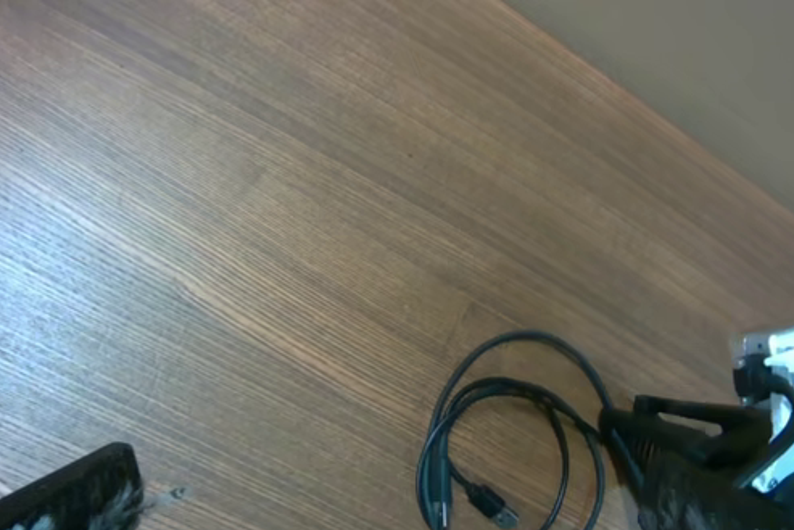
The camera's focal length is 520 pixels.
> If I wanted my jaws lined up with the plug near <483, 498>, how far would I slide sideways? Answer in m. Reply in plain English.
To line the gripper up with the plug near <483, 498>, it needs to move 0.053 metres right.
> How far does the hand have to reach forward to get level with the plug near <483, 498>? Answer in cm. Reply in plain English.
The along-axis distance from the fingertips to the plug near <483, 498> works out to 15.9 centimetres.
